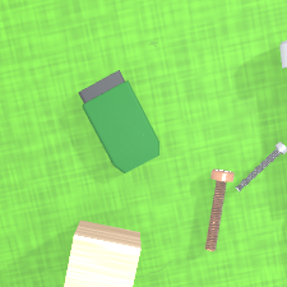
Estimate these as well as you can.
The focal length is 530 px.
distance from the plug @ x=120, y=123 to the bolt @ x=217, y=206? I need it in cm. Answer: Approximately 6.4 centimeters.
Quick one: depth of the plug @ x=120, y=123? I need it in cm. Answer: 26.0 centimeters, roughly.
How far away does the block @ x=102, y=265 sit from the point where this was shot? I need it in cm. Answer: The depth is 24.3 centimeters.
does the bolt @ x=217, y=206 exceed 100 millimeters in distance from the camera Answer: yes
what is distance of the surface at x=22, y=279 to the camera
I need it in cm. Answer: Around 27.5 centimeters.
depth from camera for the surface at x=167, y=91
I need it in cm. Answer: That's 27.0 centimeters.
